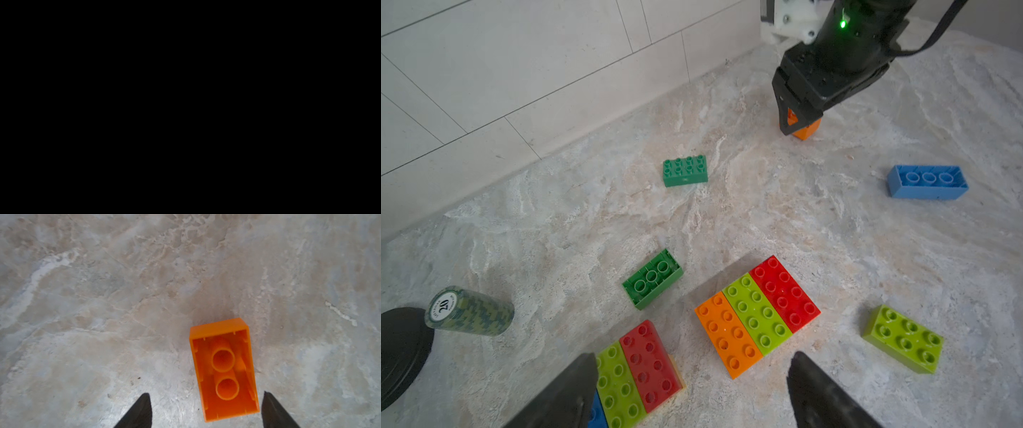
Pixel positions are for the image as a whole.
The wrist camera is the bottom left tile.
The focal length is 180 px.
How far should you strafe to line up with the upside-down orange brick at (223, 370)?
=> 1.0 cm right
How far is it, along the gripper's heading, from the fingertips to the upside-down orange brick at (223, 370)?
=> About 1.1 cm
